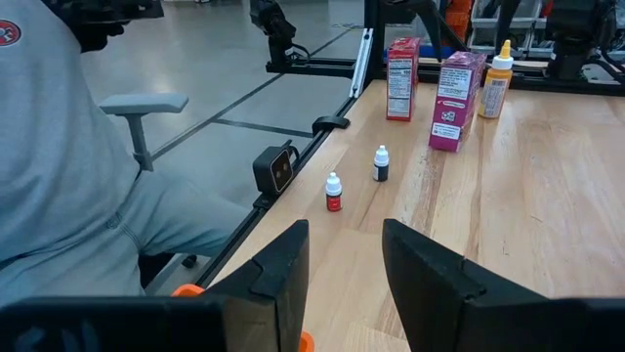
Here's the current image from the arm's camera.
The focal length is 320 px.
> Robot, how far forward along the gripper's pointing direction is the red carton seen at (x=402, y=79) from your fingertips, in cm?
42.7 cm
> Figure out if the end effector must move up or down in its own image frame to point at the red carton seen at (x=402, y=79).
Up
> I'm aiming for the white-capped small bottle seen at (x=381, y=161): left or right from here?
Right
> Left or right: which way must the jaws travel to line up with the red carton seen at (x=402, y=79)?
Right
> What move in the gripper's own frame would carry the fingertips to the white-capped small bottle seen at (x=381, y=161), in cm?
Right: 7.4 cm; down: 6.5 cm; forward: 28.3 cm
